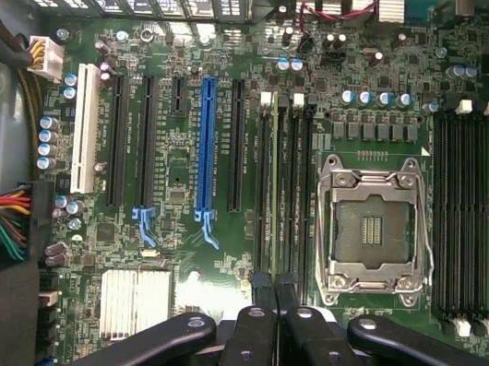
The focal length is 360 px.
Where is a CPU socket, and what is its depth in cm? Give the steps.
Position in the image: (373, 250)
Endpoints: (373, 292), (375, 171)
Apparent size = sqrt((375 - 373)^2 + (292 - 171)^2) = 121 px
Actual size ≈ 8.4 cm
Depth = focal length * actual size / apparent size = 360 * 8.4 / 121 = 25.0 cm
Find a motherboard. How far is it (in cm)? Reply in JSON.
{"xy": [307, 149], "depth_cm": 25.6}
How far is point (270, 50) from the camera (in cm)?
26.2
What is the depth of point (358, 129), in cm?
25.6
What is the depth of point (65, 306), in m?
0.25
